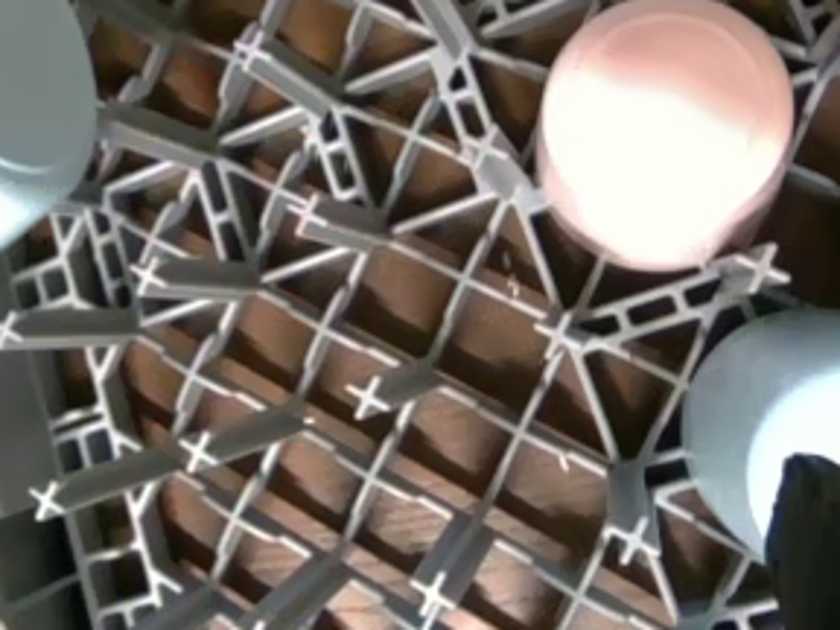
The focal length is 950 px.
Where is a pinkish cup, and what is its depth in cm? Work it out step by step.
Position in the image: (669, 100)
Edges: (545, 104), (784, 159)
Apparent span = √((784 − 545)² + (159 − 104)²) = 245 px
Actual span ≈ 5.6 cm
Distance = focal length × actual span / apparent span = 950 × 5.6 / 245 = 21.7 cm
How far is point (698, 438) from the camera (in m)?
0.270
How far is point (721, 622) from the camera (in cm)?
29.1
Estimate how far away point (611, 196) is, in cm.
22.8
